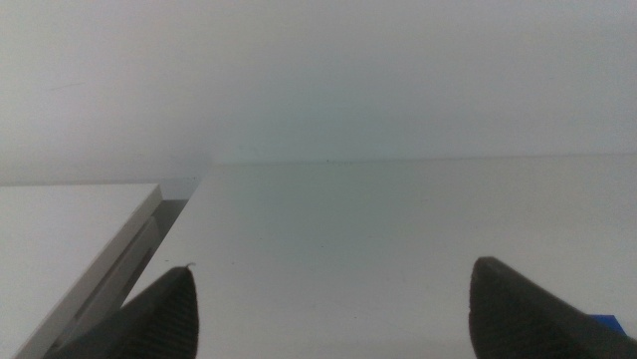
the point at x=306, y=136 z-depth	63.2 cm
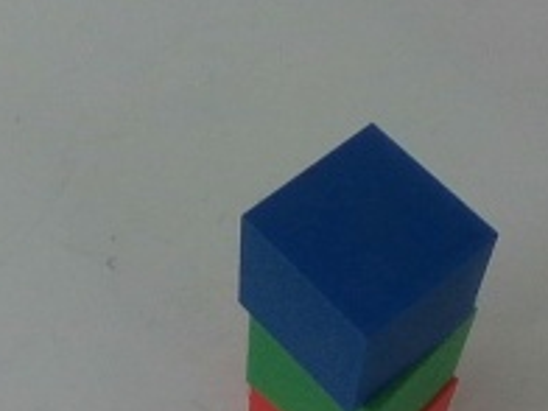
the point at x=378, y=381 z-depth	36.3 cm
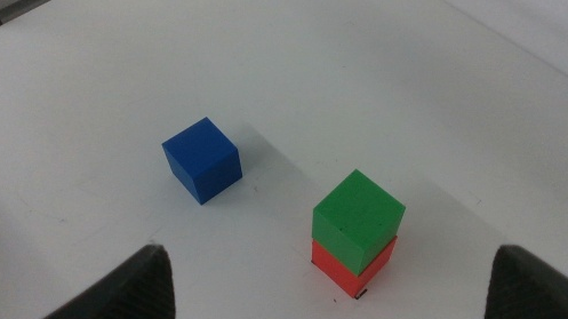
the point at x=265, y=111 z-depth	55.6 cm
